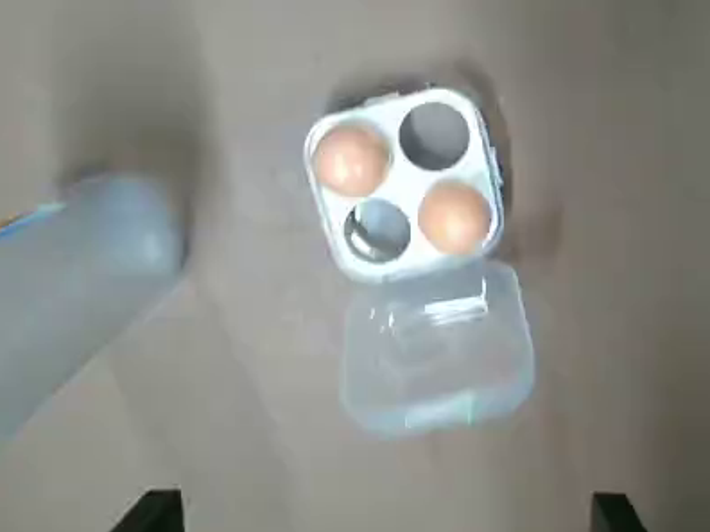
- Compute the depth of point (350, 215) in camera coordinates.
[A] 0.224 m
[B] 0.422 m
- B
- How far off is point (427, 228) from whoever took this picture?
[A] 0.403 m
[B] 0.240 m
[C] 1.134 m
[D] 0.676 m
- A
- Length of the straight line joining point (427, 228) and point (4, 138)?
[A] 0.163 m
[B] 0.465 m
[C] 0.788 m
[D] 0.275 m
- D
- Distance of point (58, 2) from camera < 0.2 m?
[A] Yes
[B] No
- B
